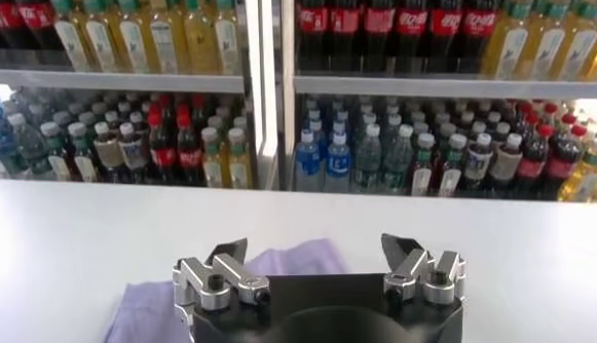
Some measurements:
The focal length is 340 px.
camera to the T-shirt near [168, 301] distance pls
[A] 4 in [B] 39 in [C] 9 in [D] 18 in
C

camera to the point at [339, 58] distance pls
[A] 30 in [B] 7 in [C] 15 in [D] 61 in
A

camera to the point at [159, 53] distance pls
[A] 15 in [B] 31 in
B

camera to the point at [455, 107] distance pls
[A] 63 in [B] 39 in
B

